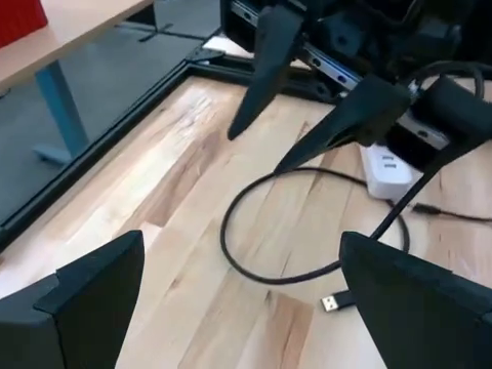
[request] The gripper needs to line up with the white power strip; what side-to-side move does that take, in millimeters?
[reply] Right by 203 mm.
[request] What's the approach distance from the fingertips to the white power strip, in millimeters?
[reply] Roughly 289 mm.
